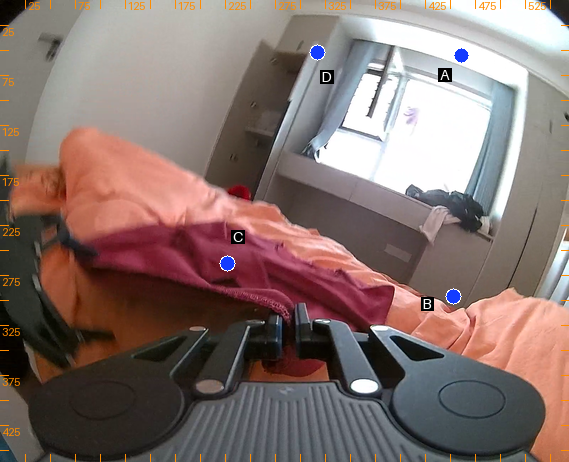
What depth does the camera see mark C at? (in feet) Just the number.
1.2
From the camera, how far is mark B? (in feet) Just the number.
5.4
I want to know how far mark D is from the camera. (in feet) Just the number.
6.2
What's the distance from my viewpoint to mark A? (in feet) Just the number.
5.3
